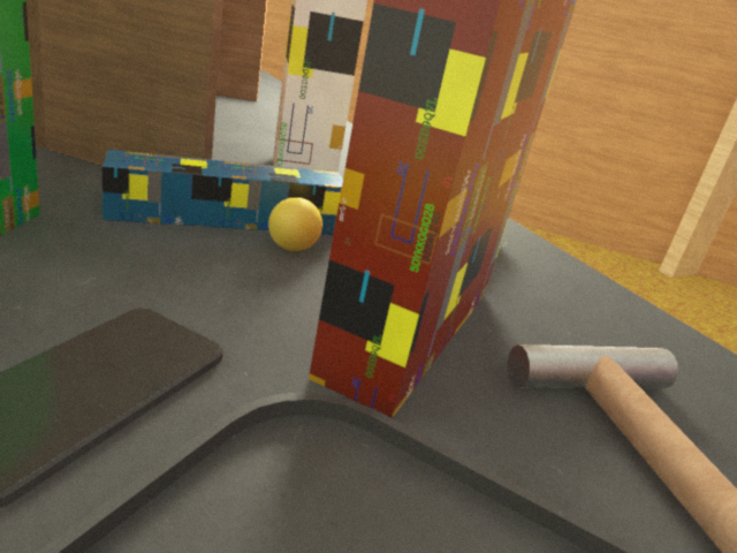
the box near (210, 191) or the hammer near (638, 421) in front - The hammer.
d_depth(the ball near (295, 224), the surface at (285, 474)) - 189 millimeters.
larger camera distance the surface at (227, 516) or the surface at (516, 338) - The surface at (516, 338).
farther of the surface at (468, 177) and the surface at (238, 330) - The surface at (238, 330).
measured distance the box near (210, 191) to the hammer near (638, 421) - 351 millimeters.
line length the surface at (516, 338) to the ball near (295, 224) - 186 millimeters.
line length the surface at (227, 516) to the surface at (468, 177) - 186 millimeters.
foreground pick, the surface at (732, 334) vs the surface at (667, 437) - The surface at (667, 437).
